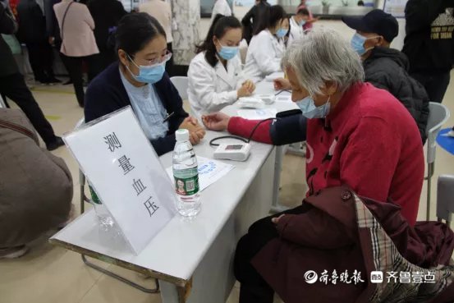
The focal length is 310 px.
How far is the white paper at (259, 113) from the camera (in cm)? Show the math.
Edge pixels: (237, 113), (277, 112)
Physical size ≈ 21.5 cm
Size in the image = √((277 - 237)² + (113 - 112)²) = 40 px
Distance = focal length × physical size / size in the image = 310 × 21.5 / 40 = 166.6 cm
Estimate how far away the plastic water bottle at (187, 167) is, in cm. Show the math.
Edge pixels: (180, 128), (190, 216)
Physical size ≈ 24.9 cm
Size in the image = √((190 - 180)² + (216 - 128)²) = 89 px
Distance = focal length × physical size / size in the image = 310 × 24.9 / 89 = 86.7 cm
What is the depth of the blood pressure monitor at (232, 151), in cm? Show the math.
Edge pixels: (213, 151), (250, 153)
Physical size ≈ 13.8 cm
Size in the image = √((250 - 213)² + (153 - 151)²) = 37 px
Distance = focal length × physical size / size in the image = 310 × 13.8 / 37 = 115.6 cm
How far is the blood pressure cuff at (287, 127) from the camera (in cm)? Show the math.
Edge pixels: (270, 127), (306, 127)
Physical size ≈ 15.5 cm
Size in the image = 306 - 270 = 36 px
Distance = focal length × physical size / size in the image = 310 × 15.5 / 36 = 133.5 cm
